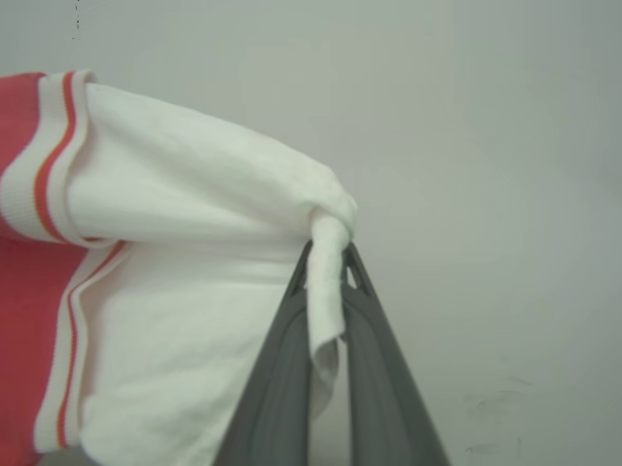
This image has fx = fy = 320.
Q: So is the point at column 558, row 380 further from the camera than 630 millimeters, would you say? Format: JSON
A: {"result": false}
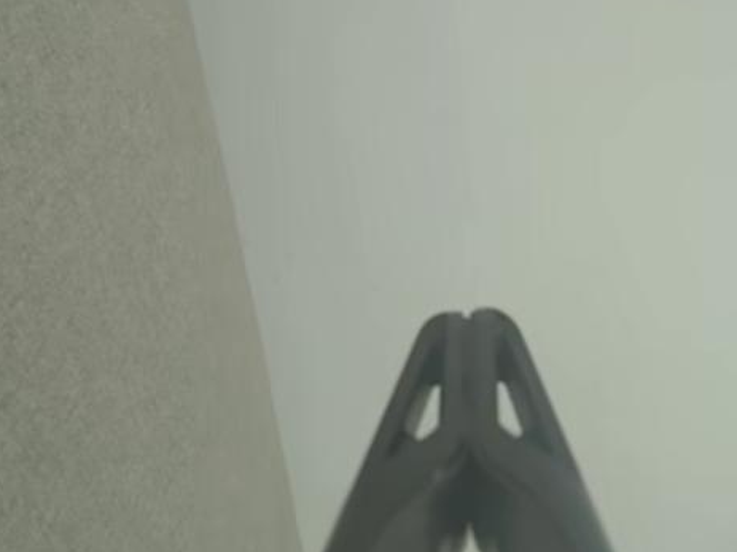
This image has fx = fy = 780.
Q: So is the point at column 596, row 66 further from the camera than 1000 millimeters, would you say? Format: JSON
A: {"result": false}
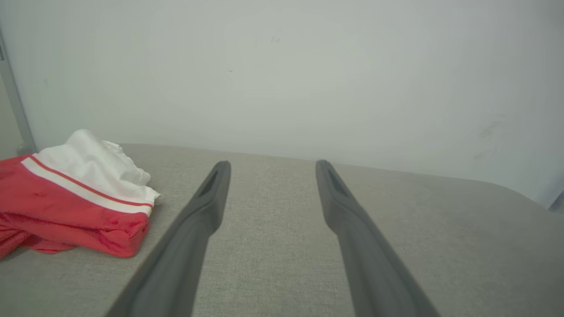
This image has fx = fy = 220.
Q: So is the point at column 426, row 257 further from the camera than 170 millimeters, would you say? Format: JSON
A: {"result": true}
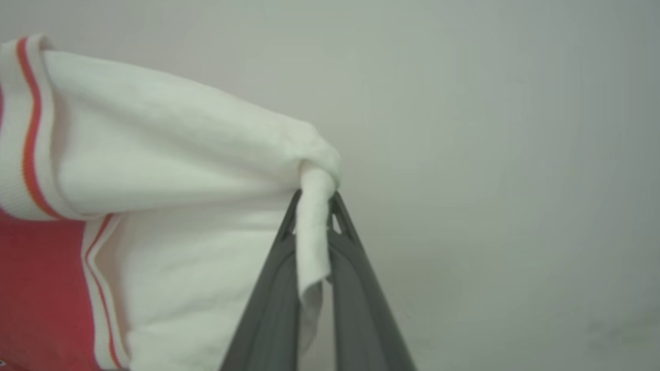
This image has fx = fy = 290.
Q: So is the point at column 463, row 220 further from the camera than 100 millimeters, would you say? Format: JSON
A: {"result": true}
